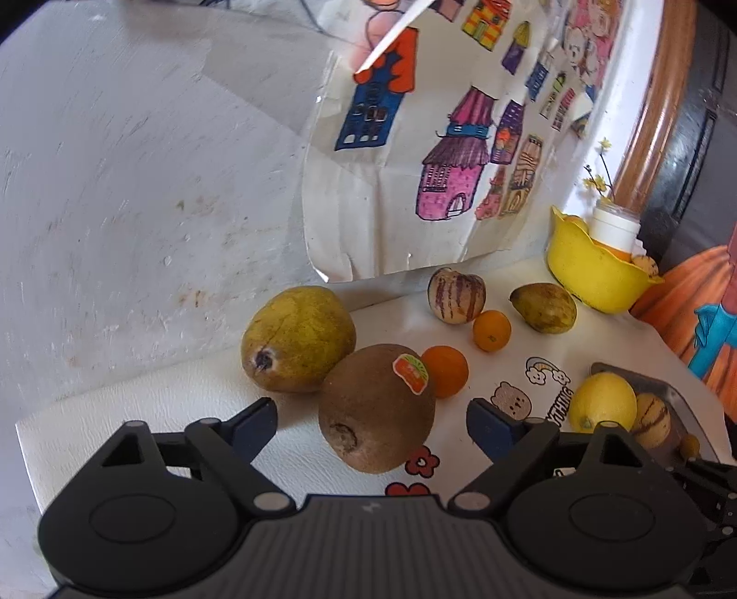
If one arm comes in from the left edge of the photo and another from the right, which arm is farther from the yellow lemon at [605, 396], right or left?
left

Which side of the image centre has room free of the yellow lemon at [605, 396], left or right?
left

